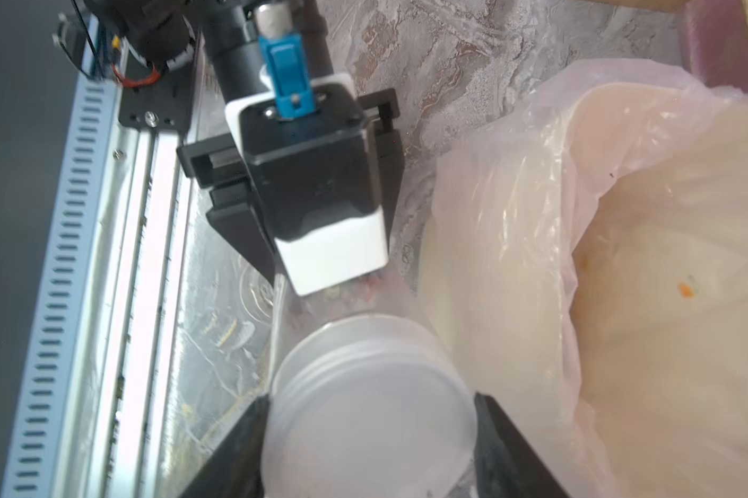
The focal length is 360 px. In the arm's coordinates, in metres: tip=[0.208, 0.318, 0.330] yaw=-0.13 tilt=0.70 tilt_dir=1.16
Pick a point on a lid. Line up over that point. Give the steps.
Lid: pixel (365, 387)
Where the gripper would land: (370, 418)
Error right in the image ≈ -0.005 m
Error up in the image ≈ 0.012 m
Image right, in the arm's axes = (cos(yaw), sin(yaw)) = (cos(-0.13), sin(-0.13)) = (0.992, -0.130)
Image up, in the arm's axes = (-sin(yaw), cos(yaw)) = (0.130, 0.992)
Move = error right * image right + error up * image up = -0.005 * (0.992, -0.130) + 0.012 * (0.130, 0.992) = (-0.003, 0.013) m
Goal = tip + move = (0.208, 0.318) + (-0.003, 0.013) = (0.205, 0.331) m
Length of the move = sqrt((-0.003)^2 + 0.013^2) = 0.013 m
Lined up to begin with (within 0.02 m)? 0.013 < 0.02, so yes
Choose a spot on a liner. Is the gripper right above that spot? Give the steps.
Liner: pixel (508, 211)
Where the gripper would land: (370, 418)
Error right in the image ≈ 0.092 m
Error up in the image ≈ 0.073 m
Image right, in the arm's axes = (cos(yaw), sin(yaw)) = (cos(-0.13), sin(-0.13)) = (0.992, -0.130)
Image up, in the arm's axes = (-sin(yaw), cos(yaw)) = (0.130, 0.992)
Move = error right * image right + error up * image up = 0.092 * (0.992, -0.130) + 0.073 * (0.130, 0.992) = (0.101, 0.060) m
Goal = tip + move = (0.208, 0.318) + (0.101, 0.060) = (0.309, 0.378) m
Length of the move = sqrt(0.101^2 + 0.060^2) = 0.117 m
Lined up (within 0.02 m)? 0.117 >= 0.02, so no
